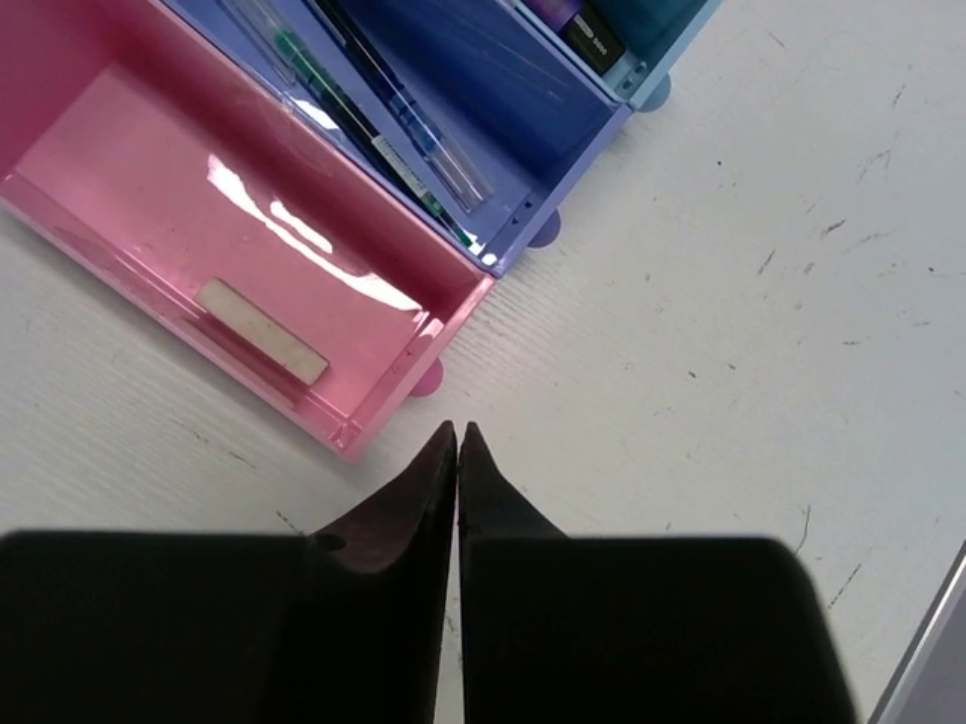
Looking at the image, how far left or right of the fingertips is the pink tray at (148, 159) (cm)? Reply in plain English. 12.7 centimeters left, more or less.
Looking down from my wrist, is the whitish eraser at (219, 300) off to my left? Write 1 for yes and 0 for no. 1
